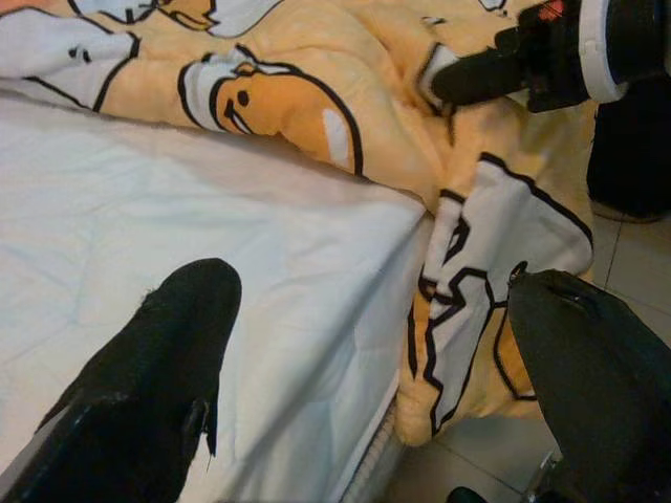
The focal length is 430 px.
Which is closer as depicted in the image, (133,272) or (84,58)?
(133,272)

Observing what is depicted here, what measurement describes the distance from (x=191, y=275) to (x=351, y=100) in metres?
0.25

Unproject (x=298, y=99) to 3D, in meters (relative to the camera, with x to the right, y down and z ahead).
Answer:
(-0.028, -0.108, 0.299)

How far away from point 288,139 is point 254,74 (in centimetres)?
5.2

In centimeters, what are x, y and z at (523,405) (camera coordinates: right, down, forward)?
(16.6, 13.6, 38.6)

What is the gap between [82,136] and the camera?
13.64 inches

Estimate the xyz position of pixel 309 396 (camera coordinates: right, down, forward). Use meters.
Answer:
(-0.016, 0.079, 0.237)

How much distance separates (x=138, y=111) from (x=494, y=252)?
0.965ft

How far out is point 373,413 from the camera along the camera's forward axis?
0.28 metres

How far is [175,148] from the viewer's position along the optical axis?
0.34 m

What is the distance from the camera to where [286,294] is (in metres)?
0.26

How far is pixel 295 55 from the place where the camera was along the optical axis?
1.055 ft

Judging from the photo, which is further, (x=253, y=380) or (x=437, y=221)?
(x=437, y=221)

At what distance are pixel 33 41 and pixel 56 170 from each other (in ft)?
0.38

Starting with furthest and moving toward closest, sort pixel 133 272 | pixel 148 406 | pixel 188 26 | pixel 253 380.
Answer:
1. pixel 188 26
2. pixel 133 272
3. pixel 253 380
4. pixel 148 406

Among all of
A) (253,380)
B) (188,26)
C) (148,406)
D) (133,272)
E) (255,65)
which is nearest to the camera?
(148,406)

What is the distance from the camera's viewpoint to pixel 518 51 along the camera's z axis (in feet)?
0.79

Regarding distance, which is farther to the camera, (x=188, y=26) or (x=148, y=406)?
(x=188, y=26)

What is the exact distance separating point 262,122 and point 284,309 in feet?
0.46

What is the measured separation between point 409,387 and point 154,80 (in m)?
0.29

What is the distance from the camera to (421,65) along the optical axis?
0.34 m

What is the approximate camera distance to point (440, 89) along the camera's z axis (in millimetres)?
301

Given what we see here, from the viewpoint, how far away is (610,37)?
21.0 cm
